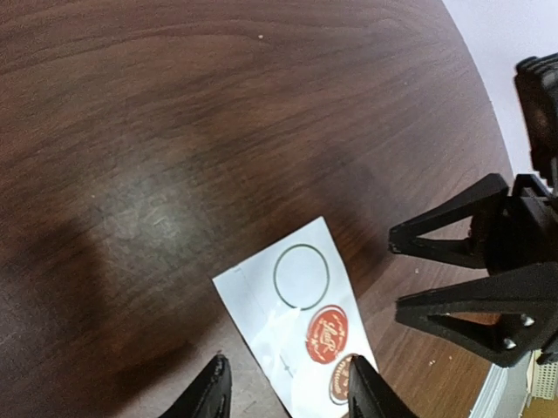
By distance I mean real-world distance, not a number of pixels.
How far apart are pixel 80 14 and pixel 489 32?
0.631m

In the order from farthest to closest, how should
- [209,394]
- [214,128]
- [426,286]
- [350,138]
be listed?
[426,286]
[350,138]
[214,128]
[209,394]

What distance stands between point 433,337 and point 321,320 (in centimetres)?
13.6

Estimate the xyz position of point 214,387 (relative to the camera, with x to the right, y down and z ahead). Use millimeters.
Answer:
(-21, 48, 72)

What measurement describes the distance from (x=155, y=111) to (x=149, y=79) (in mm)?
16

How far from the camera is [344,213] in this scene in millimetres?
165

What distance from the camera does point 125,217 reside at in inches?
3.95

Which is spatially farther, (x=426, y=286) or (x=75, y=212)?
(x=426, y=286)

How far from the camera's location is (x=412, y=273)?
201mm

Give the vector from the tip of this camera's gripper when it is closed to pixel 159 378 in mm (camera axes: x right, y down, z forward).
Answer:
(-53, 12, 6)

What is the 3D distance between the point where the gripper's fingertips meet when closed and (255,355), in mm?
36

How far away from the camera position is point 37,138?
0.081m

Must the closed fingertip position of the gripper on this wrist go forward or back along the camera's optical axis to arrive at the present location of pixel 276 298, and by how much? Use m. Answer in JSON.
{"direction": "forward", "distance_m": 0.041}

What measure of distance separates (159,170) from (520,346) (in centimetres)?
18.4

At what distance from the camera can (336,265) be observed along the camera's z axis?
0.157m

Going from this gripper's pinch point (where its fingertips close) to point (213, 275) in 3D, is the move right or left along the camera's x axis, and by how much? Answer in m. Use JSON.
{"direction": "left", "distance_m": 0.032}

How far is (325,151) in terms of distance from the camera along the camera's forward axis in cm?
16.2

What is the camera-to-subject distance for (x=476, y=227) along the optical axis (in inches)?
6.23

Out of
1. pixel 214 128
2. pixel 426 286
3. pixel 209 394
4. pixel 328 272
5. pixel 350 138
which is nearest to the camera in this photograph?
pixel 209 394

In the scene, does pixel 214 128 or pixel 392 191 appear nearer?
pixel 214 128

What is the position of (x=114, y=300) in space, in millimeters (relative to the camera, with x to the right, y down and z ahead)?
(-64, 31, 94)

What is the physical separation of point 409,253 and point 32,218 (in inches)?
7.64

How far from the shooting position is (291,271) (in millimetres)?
140

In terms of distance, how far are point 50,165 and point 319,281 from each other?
5.29 inches

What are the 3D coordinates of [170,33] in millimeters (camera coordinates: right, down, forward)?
(-56, -89, 115)

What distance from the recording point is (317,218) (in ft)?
0.503

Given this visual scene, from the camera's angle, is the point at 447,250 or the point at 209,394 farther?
the point at 447,250
